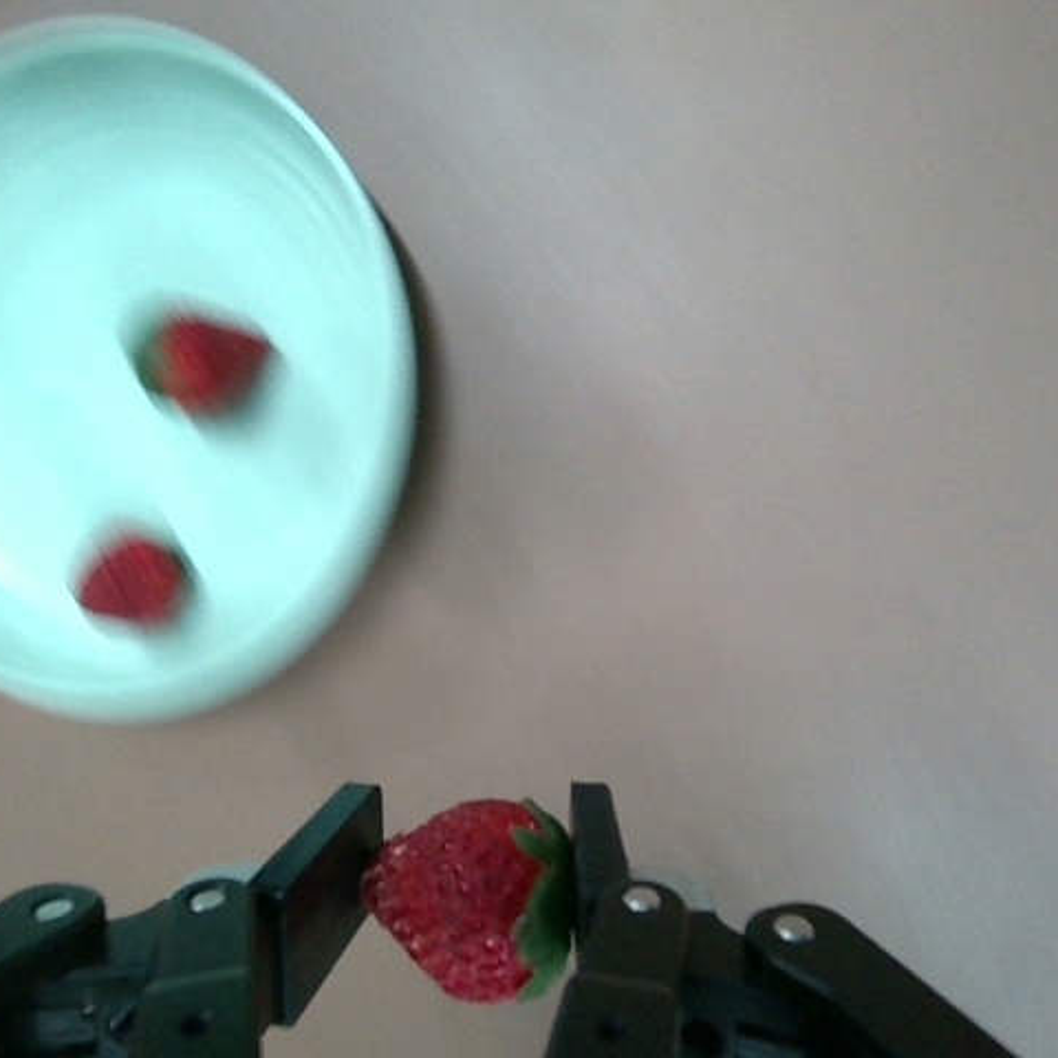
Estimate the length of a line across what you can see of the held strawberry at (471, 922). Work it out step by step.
True span ≈ 3.0 cm
Opposite edges: (465, 802), (476, 1002)
Span in the image = √((476 - 465)² + (1002 - 802)²) = 200 px
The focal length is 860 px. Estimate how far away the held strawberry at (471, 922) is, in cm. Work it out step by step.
Distance from the camera = focal length × true span / span in the image = 860 × 3.0 / 200 = 12.9 cm
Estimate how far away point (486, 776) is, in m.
0.259
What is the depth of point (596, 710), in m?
0.251
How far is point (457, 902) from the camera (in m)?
0.131
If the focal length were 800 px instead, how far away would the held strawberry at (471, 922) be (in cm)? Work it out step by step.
Distance from the camera = focal length × true span / span in the image = 800 × 3.0 / 200 = 12.0 cm
